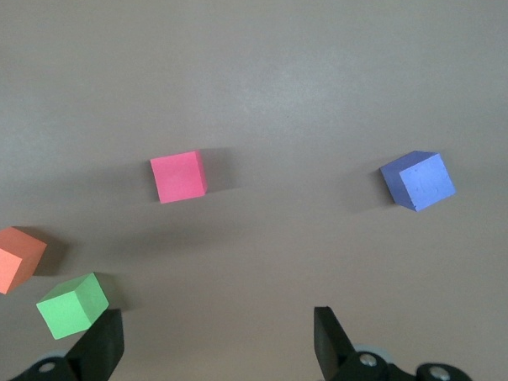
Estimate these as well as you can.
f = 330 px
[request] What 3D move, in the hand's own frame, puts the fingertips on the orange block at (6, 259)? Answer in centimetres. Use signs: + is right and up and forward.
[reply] (-30.1, -5.9, 26.5)
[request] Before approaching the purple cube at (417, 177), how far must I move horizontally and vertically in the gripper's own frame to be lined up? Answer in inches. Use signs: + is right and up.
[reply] (9.8, 2.0)
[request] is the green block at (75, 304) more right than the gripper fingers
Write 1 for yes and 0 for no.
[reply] 0
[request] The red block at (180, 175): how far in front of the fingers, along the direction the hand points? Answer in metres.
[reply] 0.263
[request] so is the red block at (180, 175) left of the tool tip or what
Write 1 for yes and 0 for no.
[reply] 1
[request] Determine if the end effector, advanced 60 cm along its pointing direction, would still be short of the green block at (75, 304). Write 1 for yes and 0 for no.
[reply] 0
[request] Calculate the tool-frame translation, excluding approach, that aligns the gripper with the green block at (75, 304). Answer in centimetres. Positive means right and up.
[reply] (-21.5, -12.5)
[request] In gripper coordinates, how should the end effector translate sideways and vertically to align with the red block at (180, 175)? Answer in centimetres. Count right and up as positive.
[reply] (-6.4, 5.4)
